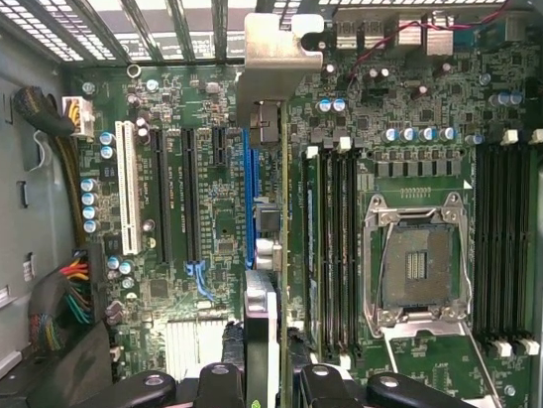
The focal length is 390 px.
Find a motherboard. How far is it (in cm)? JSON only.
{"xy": [406, 150], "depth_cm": 26.8}
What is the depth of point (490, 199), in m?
0.274
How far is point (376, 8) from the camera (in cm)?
22.7
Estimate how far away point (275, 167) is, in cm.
26.5
